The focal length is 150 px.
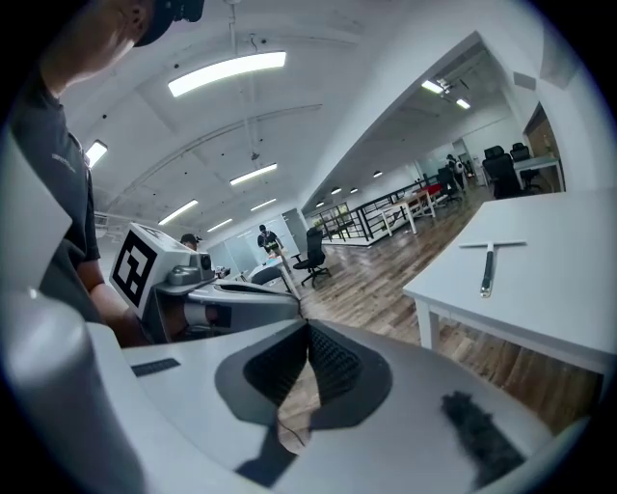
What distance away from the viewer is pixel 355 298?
175.5cm

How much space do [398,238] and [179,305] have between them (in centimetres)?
354.7

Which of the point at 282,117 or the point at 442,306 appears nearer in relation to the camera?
the point at 442,306

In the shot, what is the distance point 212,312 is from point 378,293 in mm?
1821

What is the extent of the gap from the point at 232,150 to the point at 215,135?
3.137 feet

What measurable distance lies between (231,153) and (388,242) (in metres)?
4.38

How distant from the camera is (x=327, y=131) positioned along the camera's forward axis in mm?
2749

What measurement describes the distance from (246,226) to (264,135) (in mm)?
3259

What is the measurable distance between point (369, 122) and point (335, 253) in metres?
3.22

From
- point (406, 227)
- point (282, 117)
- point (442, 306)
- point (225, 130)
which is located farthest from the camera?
point (406, 227)

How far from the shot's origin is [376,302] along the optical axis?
1.50 metres

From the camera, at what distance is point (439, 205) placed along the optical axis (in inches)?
145.70

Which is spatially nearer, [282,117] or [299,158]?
[282,117]

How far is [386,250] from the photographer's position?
270.9 centimetres

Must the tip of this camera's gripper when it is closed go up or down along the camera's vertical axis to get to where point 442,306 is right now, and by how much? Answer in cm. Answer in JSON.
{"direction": "down", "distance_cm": 8.8}

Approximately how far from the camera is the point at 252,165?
154.45 inches

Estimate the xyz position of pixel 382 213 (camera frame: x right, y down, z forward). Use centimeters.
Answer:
(172.7, -88.3, 327.0)

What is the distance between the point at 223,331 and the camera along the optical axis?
11.3 centimetres

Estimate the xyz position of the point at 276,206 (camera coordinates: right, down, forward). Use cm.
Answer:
(-134.5, -168.2, 546.5)

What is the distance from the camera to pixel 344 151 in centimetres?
264.2

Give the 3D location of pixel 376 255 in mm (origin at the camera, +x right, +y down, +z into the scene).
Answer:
(1289, 98, 2722)

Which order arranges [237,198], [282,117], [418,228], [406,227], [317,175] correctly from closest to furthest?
[282,117]
[418,228]
[406,227]
[317,175]
[237,198]

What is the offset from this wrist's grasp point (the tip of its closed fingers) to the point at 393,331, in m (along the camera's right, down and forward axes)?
(0.702, 0.627, 0.928)

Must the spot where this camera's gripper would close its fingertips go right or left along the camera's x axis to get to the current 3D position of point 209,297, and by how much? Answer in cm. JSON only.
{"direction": "left", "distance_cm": 8.3}

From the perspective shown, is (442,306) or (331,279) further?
(331,279)

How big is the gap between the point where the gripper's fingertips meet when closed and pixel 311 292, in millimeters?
2482

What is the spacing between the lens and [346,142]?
2452 millimetres
